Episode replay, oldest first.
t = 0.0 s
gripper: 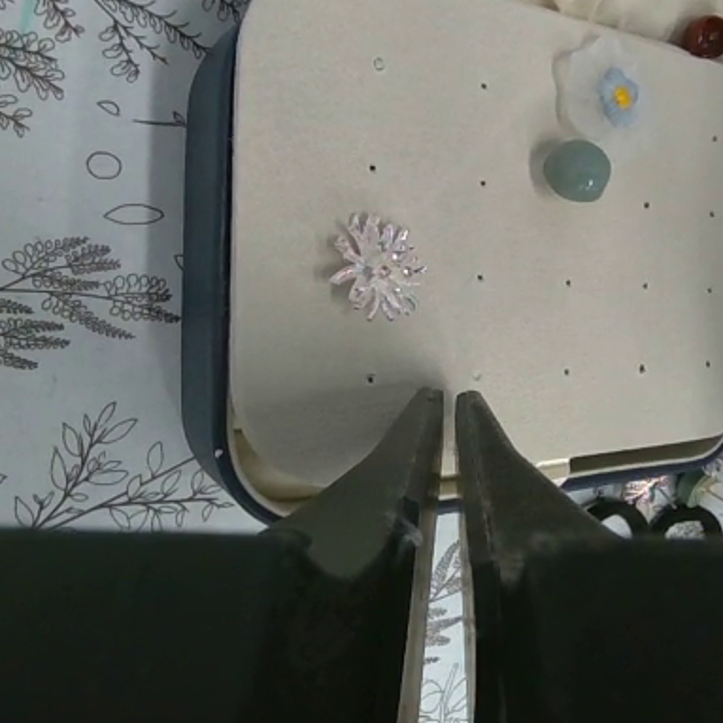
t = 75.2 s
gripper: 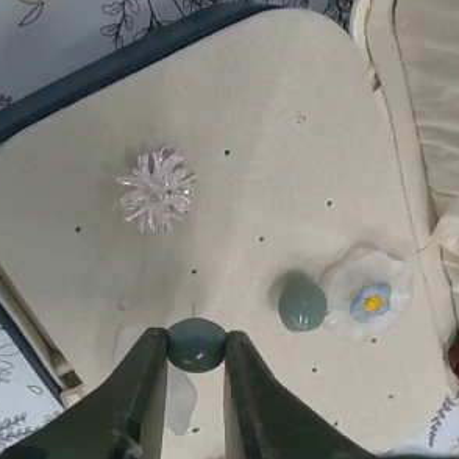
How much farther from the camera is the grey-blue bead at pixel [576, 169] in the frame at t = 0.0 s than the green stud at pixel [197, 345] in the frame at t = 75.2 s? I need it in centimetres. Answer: 2.3
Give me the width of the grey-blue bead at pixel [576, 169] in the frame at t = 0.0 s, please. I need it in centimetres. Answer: 1.5
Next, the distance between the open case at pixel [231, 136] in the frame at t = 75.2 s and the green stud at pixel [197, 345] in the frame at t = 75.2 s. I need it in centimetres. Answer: 5.1
